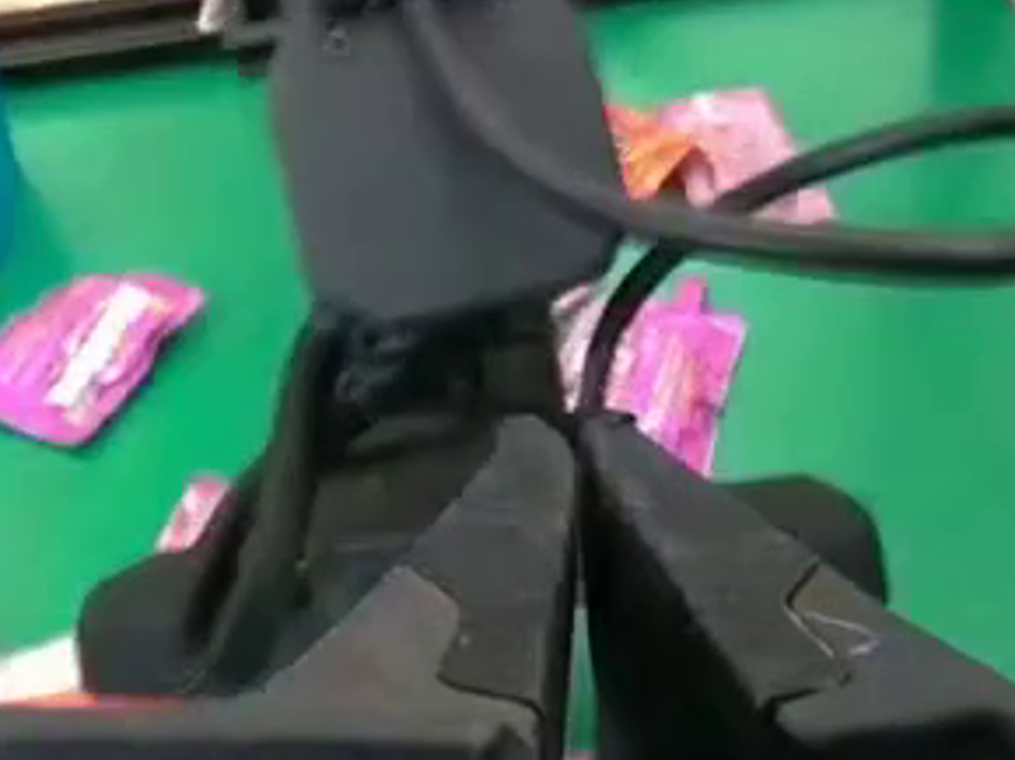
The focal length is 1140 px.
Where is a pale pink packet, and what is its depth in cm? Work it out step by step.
Pixel: (54, 369)
Edge pixels: (4, 421), (150, 275)
Apparent size = √((150 - 4)² + (421 - 275)²) = 206 px
Actual size ≈ 8.3 cm
Distance from the camera = focal length · actual size / apparent size = 1140 · 8.3 / 206 = 45.9 cm
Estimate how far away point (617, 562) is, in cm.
8.5
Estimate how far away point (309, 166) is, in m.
0.195
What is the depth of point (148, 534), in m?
0.388
